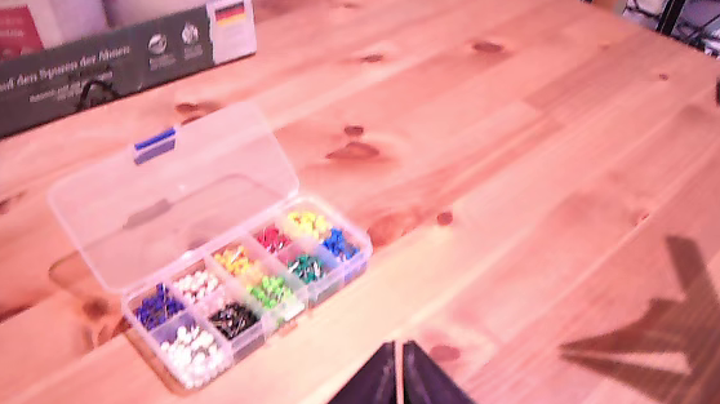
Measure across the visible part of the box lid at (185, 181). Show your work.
Physical span ≈ 12.7 cm
Edges: (76, 245), (271, 133)
Span in the image = √((271 − 76)² + (245 − 133)²) = 225 px
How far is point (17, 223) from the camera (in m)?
0.352
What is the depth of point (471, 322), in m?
0.321
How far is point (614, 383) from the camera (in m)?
0.299
